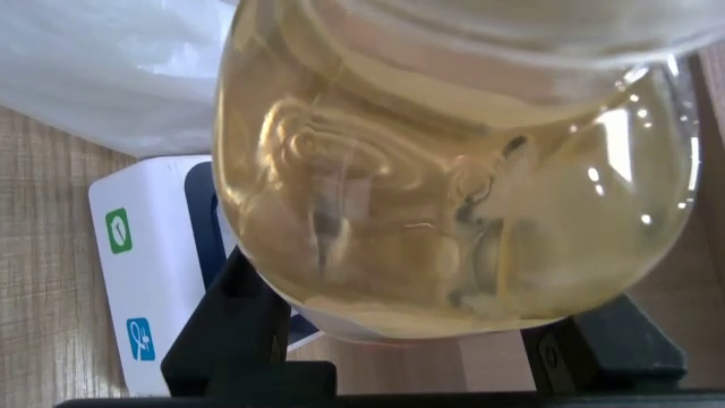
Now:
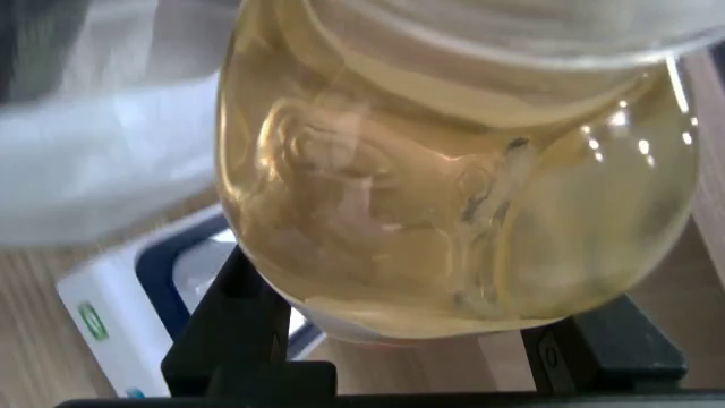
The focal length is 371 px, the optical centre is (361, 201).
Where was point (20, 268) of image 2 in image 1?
[59, 157]
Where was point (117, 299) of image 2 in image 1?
[163, 204]
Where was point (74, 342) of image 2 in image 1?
[86, 254]
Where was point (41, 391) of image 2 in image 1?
[36, 295]
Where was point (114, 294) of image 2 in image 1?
[162, 197]
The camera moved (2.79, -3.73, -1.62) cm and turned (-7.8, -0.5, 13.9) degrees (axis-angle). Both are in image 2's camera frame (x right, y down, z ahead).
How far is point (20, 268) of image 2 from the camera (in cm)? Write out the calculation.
Same point in image 1: (59, 157)
Lens distortion: small
Corrected for the turn = (59, 157) rotated by (7.8, 0.5, -13.9) degrees = (53, 180)
Shift in y = 180 - 268 = -88 px
Pixels from centre = 180 - 201 = -21 px
Depth = (focal length * move down - pixels from centre * move ahead) / shift = (371 * (-3.73) - (-21) * (-1.62)) / (-88) = (-1383.83 - 34.02) / (-88) = -1417.85 / (-88) = 16.1 cm
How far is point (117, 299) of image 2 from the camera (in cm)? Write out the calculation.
Same point in image 1: (163, 204)
Lens distortion: small
Corrected for the turn = (163, 204) rotated by (7.8, 0.5, -13.9) degrees = (168, 201)
Shift in y = 201 - 299 = -98 px
Pixels from centre = 201 - 201 = 0 px
Depth = (focal length * move down - pixels from centre * move ahead) / shift = (371 * (-3.73) - 0 * (-1.62)) / (-98) = (-1383.83 - 0) / (-98) = -1383.83 / (-98) = 14.1 cm
